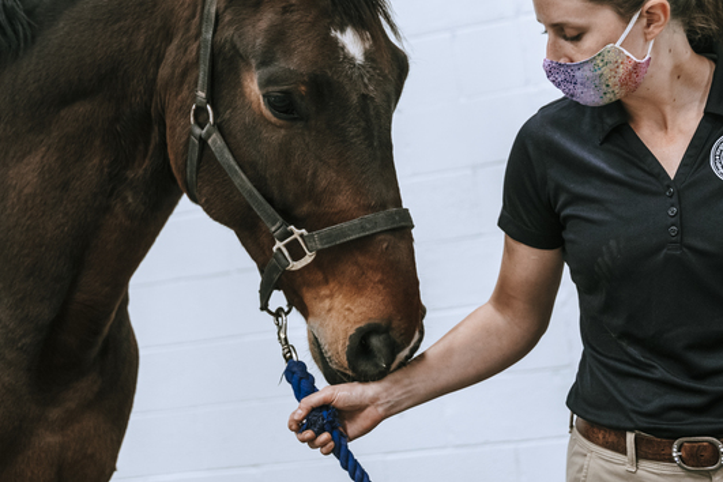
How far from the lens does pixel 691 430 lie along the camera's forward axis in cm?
114

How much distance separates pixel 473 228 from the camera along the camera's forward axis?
8.14ft

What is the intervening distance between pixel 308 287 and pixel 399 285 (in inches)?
5.0

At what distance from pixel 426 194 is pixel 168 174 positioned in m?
1.24

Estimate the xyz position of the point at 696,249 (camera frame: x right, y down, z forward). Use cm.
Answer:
(42, 1, 113)

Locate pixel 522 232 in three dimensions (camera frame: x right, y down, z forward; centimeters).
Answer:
(24, -1, 132)

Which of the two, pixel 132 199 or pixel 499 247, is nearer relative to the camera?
pixel 132 199

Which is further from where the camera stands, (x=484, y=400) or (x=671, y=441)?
(x=484, y=400)

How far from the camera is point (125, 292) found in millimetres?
1448

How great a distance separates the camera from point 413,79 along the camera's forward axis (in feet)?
8.15

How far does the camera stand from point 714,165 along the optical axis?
1142 mm

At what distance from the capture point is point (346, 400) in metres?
1.24

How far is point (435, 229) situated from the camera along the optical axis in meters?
2.49

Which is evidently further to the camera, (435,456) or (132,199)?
(435,456)

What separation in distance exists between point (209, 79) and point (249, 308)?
1.43 meters

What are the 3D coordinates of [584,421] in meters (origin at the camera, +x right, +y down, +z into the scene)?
(0.31, 0.25, 1.27)

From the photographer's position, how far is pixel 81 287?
1356 millimetres

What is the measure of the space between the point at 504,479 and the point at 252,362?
77 cm

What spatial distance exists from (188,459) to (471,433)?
0.83 meters

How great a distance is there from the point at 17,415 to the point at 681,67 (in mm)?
1068

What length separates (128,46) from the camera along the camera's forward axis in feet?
4.29
